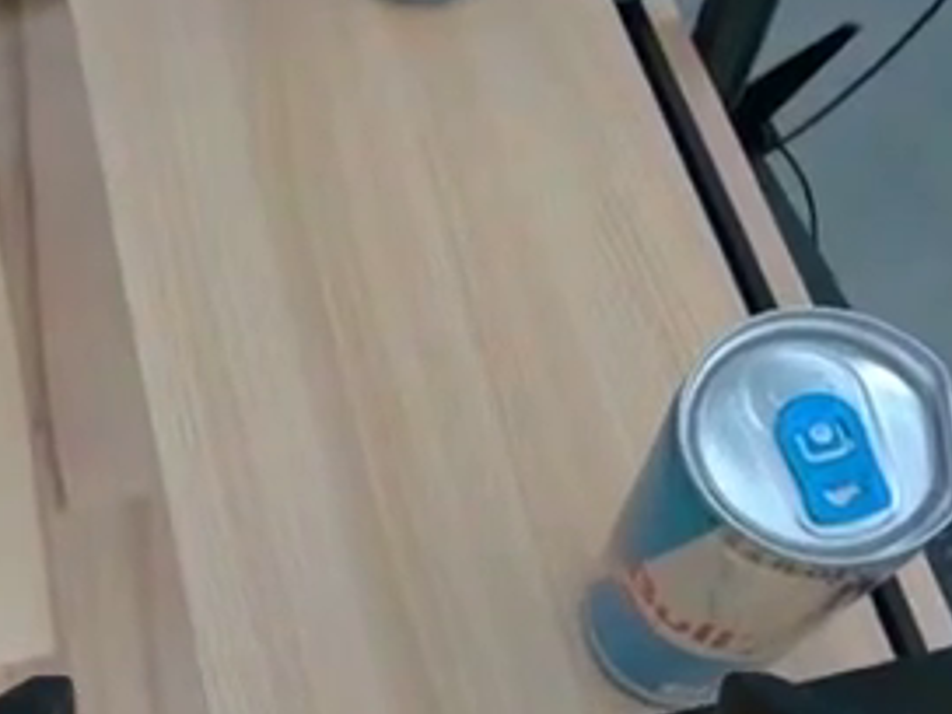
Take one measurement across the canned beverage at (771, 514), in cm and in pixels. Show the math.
Real size ≈ 4.7 cm
Endpoints: (670, 413), (853, 596)
Size in the image = sqrt((853 - 670)^2 + (596 - 413)^2) = 259 px
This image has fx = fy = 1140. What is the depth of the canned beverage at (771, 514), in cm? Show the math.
Depth = focal length * real size / size in the image = 1140 * 4.7 / 259 = 20.7 cm
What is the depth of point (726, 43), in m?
0.495
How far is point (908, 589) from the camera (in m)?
0.363
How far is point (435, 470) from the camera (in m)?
0.355
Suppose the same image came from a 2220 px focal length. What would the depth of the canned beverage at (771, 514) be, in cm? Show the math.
Depth = focal length * real size / size in the image = 2220 * 4.7 / 259 = 40.3 cm
